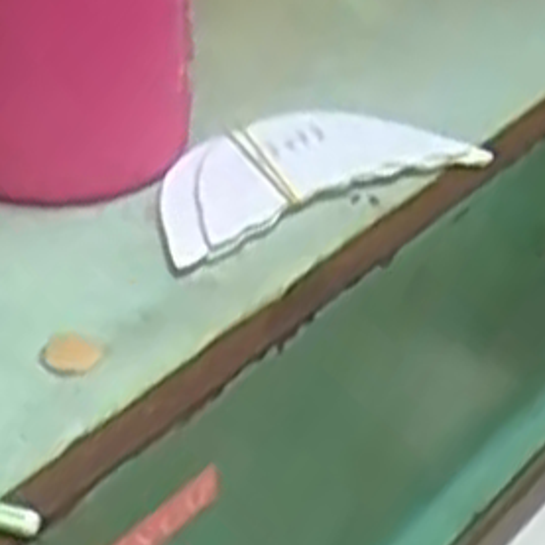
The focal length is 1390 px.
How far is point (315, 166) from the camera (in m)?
0.592
